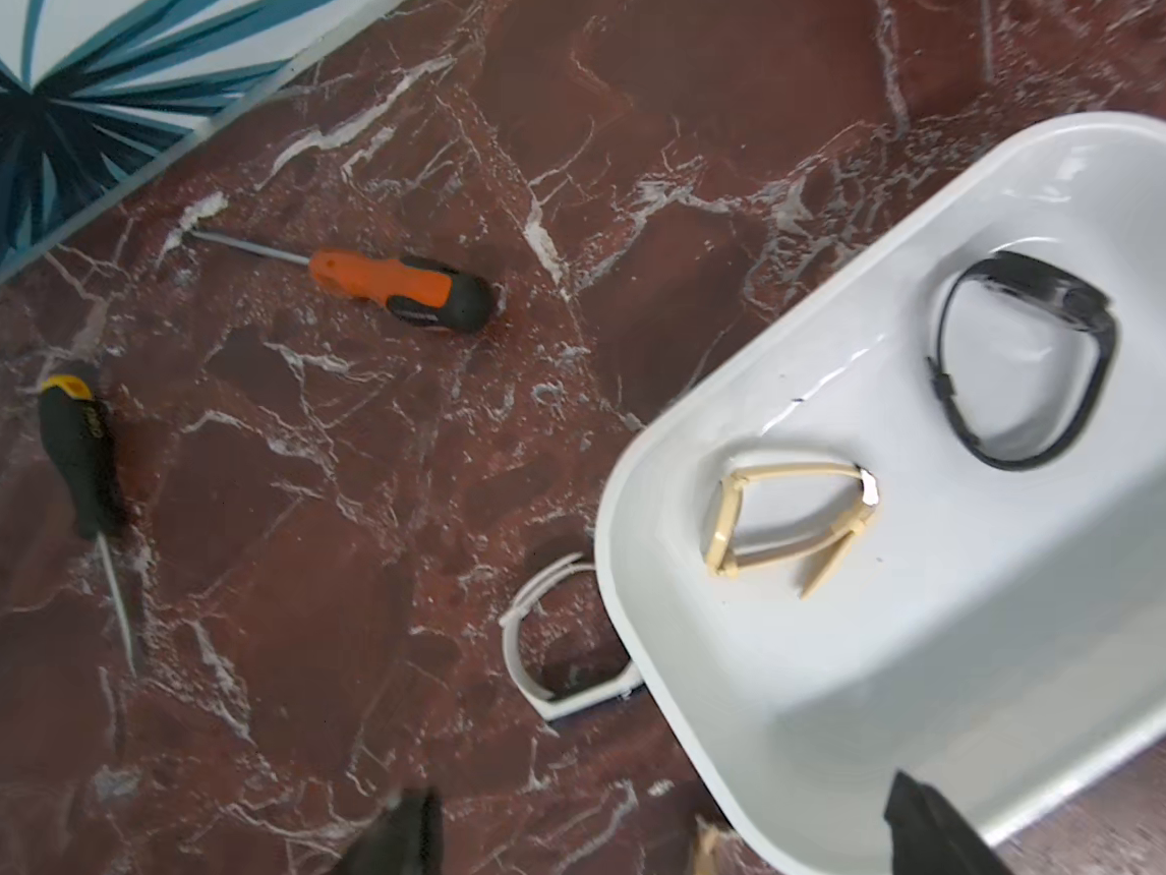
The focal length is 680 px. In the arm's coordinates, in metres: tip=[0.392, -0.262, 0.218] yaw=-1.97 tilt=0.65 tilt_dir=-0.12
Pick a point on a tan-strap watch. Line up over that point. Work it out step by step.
Tan-strap watch: pixel (729, 521)
Going straight down, the gripper lands at: (758, 628)
Offset right in the image ≈ -0.010 m
Offset up in the image ≈ 0.041 m
Image right, in the arm's axes = (cos(yaw), sin(yaw)) = (cos(-1.97), sin(-1.97)) = (-0.389, -0.921)
Image up, in the arm's axes = (-sin(yaw), cos(yaw)) = (0.921, -0.389)
Move = offset right × image right + offset up × image up = -0.010 × (-0.389, -0.921) + 0.041 × (0.921, -0.389) = (0.042, -0.007) m
Goal = tip + move = (0.392, -0.262) + (0.042, -0.007) = (0.434, -0.269) m
Distance to move = √(0.042² + (-0.007)²) = 0.043 m
Lined up already (within 0.02 m)? 0.043 ≥ 0.02, so no
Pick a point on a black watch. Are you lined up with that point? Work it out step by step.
Black watch: pixel (1051, 289)
Going straight down, the gripper lands at: (758, 628)
Offset right in the image ≈ 0.109 m
Offset up in the image ≈ 0.117 m
Image right, in the arm's axes = (cos(yaw), sin(yaw)) = (cos(-1.97), sin(-1.97)) = (-0.389, -0.921)
Image up, in the arm's axes = (-sin(yaw), cos(yaw)) = (0.921, -0.389)
Move = offset right × image right + offset up × image up = 0.109 × (-0.389, -0.921) + 0.117 × (0.921, -0.389) = (0.065, -0.146) m
Goal = tip + move = (0.392, -0.262) + (0.065, -0.146) = (0.457, -0.408) m
Distance to move = √(0.065² + (-0.146)²) = 0.160 m
Lined up (within 0.02 m)? 0.160 ≥ 0.02, so no
